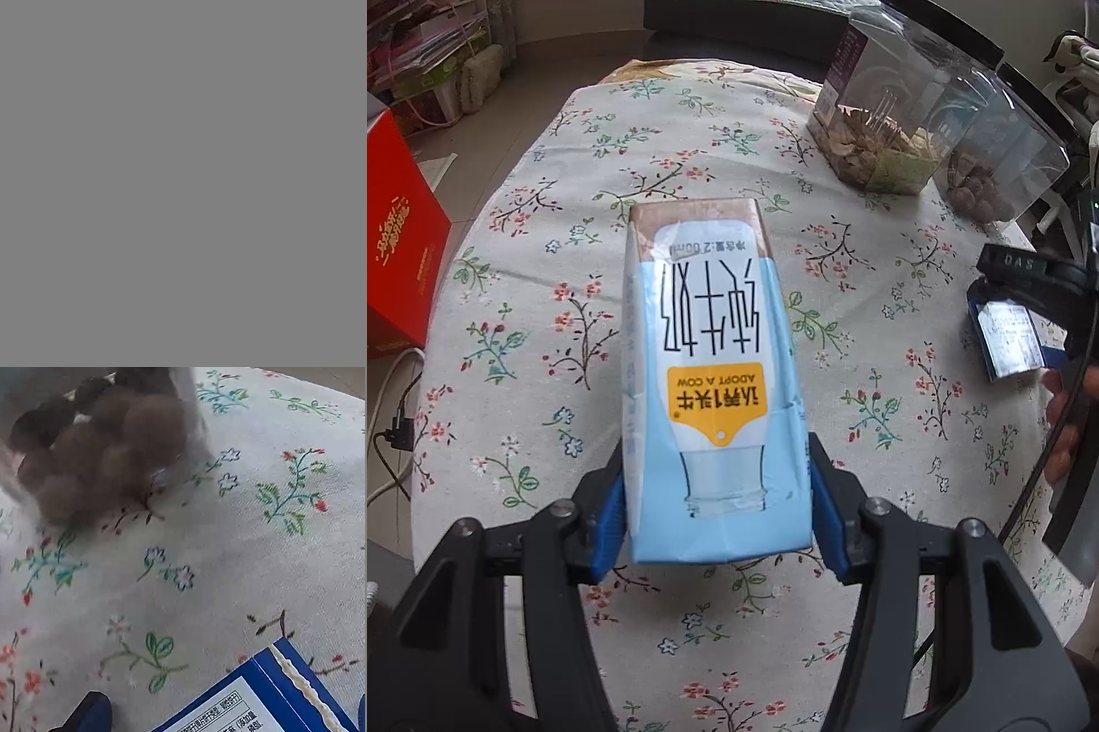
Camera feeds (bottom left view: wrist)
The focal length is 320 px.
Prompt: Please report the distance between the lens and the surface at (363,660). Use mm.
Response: approximately 89 mm

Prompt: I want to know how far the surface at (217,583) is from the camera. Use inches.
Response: approximately 4.3 in

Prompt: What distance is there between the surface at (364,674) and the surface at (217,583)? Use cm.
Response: approximately 6.0 cm

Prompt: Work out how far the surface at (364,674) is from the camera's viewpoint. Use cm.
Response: approximately 8.7 cm

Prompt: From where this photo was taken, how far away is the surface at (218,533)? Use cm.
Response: approximately 11.7 cm

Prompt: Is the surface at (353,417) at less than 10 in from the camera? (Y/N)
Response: Y

